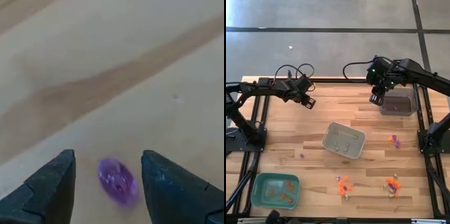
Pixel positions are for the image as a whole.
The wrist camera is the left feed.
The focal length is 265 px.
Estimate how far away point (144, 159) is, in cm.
10.1
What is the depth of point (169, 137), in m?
0.123
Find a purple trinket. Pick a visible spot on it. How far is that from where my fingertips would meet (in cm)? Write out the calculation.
Where the fingertips would meet: at (111, 163), depth ≈ 11.0 cm
Purple trinket: at (116, 182), depth ≈ 12.3 cm
Forward = object depth - fingertip depth = 12.3 - 11.0 = 1.3 cm
Right of the fingertips ≈ 0.3 cm
Down from the fingertips ≈ 1.1 cm
Total distance = sqrt(forward^2 + right^2 + down^2) = sqrt(1.3^2 + 0.3^2 + 1.1^2) = 1.7 cm
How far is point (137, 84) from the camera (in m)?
0.125
